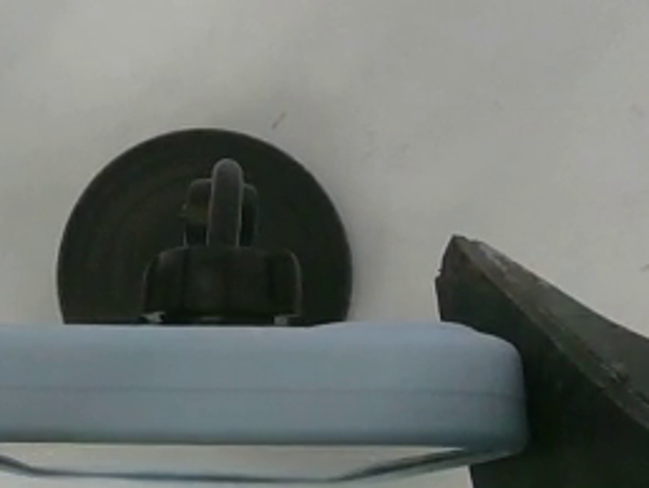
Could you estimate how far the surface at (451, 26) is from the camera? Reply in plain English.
Approximately 430 mm.
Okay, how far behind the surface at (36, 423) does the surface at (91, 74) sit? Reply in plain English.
Close to 334 mm.
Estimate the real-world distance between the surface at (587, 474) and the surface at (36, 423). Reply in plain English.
They're about 53 mm apart.
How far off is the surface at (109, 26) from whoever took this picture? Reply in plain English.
I'd say 439 mm.
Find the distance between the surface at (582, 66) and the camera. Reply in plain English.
Around 420 mm.
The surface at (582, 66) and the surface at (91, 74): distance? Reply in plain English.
They're about 212 mm apart.
